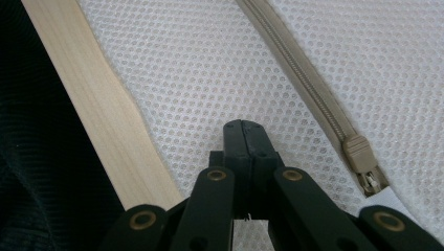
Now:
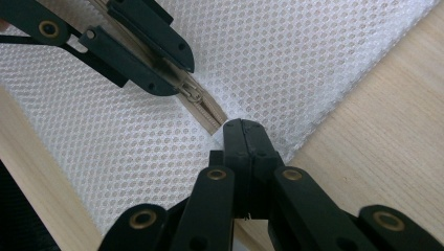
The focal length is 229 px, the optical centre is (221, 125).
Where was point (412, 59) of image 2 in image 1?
out of view
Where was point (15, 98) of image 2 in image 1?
[125, 95]
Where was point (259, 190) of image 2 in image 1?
on the gripper
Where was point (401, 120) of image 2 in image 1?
out of view
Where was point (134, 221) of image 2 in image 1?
on the gripper
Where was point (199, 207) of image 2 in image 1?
on the gripper
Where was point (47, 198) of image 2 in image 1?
hidden
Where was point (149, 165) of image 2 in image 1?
hidden
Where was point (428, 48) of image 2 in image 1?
out of view
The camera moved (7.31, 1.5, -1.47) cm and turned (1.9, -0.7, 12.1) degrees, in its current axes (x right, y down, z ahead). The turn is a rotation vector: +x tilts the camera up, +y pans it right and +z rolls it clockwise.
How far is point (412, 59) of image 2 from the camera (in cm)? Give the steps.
Match in image 1: out of view, so can't triangulate
Estimated depth ≈ 10.5 cm
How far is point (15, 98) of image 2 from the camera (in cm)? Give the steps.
Match in image 1: (125, 95)
Lens distortion: small
Corrected for the turn = (125, 95) rotated by (-1.9, 0.7, -12.1) degrees = (125, 123)
Parallax in x = 125 - 15 = 110 px
Pixels from centre = 125 - 221 = -96 px
Depth = (focal length · move right - pixels from centre · move ahead) / parallax = (229 · 7.31 - (-96) · (-1.47)) / 110 = (1673.99 - 141.12) / 110 = 1532.87 / 110 = 13.9 cm
